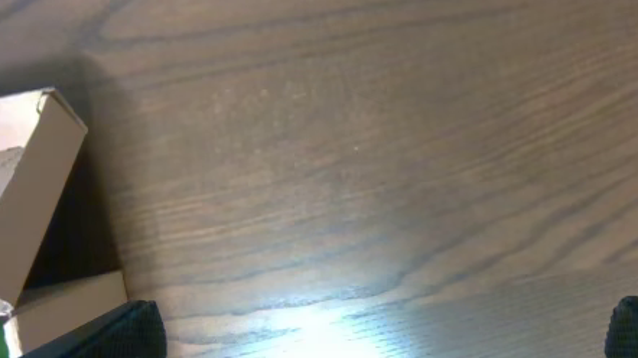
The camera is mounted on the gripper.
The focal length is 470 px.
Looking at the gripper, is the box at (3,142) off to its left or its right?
left

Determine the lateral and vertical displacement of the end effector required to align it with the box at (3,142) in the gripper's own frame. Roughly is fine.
27 cm to the left, then 5 cm down

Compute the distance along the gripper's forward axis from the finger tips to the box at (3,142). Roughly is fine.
23 cm

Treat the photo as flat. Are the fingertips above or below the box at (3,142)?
below

